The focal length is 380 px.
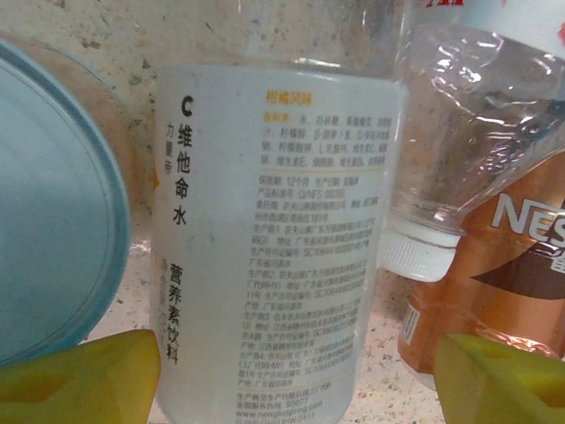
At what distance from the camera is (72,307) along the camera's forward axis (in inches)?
3.09

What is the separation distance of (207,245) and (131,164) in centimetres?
6.3

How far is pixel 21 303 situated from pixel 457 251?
0.129 meters

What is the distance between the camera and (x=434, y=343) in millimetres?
137

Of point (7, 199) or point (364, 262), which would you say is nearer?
point (7, 199)

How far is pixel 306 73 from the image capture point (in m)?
0.073

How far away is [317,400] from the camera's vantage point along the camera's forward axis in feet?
0.313

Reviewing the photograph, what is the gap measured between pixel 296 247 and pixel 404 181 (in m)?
0.054

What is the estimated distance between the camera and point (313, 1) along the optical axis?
13.0cm

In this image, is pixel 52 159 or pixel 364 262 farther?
pixel 364 262

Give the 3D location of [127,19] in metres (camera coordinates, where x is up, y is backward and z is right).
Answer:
(0.060, -0.117, -0.048)

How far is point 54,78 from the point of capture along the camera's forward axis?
0.066 m

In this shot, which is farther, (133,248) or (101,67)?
(133,248)

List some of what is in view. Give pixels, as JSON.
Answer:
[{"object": "clear bottle", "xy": [271, 243]}]

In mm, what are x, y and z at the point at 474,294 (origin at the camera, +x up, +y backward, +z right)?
(-29, -130, 67)

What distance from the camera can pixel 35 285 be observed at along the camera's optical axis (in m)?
0.075

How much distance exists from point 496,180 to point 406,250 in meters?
0.036

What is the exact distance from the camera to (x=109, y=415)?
0.071 m
